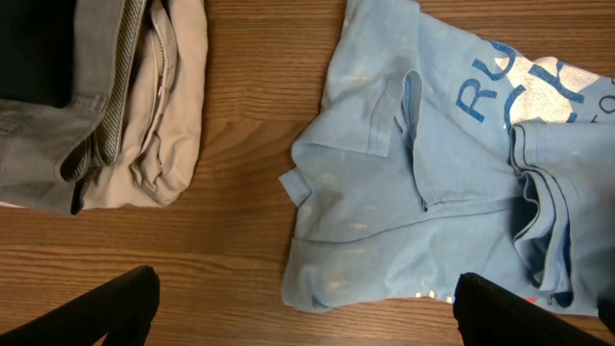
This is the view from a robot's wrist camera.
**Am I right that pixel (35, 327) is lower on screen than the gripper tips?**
Yes

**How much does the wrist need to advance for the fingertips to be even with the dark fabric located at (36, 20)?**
11.7 cm

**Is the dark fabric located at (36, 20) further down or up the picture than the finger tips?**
Up

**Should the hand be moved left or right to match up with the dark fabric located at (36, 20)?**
Left

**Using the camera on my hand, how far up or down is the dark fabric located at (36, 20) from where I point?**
7.3 cm up

